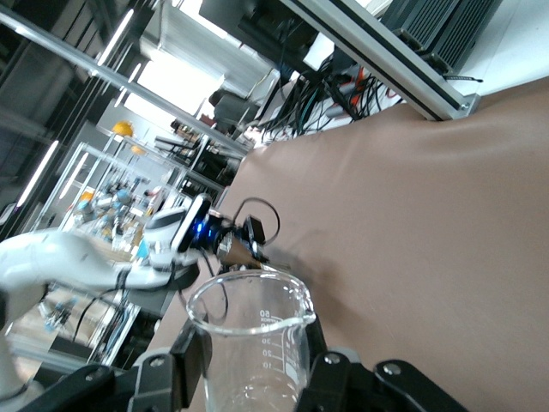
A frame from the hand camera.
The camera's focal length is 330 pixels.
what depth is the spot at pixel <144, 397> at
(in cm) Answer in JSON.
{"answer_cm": 9.0}
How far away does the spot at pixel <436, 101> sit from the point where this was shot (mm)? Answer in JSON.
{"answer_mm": 456}
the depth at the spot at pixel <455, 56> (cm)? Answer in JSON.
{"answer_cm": 52.9}
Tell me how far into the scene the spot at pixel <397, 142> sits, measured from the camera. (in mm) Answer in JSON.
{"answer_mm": 564}
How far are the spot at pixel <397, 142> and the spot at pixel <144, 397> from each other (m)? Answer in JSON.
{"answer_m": 0.557}
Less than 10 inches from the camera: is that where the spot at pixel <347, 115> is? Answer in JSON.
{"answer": false}
